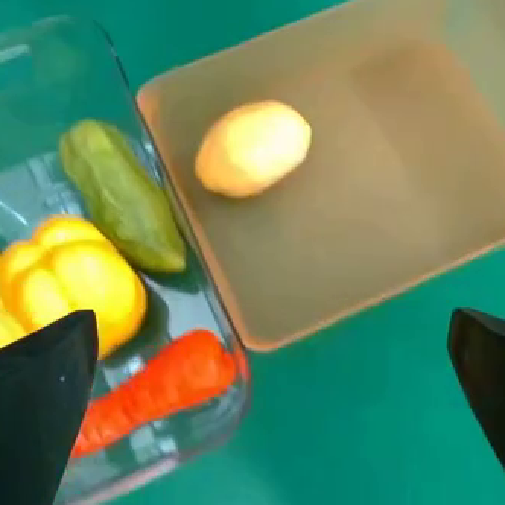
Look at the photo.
- If the photo is rotated 90 degrees clockwise, which ends up farther left: the cucumber or the carrot?
- the carrot
- If I put my fingers on the right side of the carrot, from the camera's view, are they between the carrot and the yellow pepper near <69, 282>?
- no
- In a mirror-image copy of this photo, is the yellow pepper near <69, 282> to the left or right of the carrot?
- right
- If this photo were flipped vertically, would the cucumber appear on the left or right side of the gripper?
- left
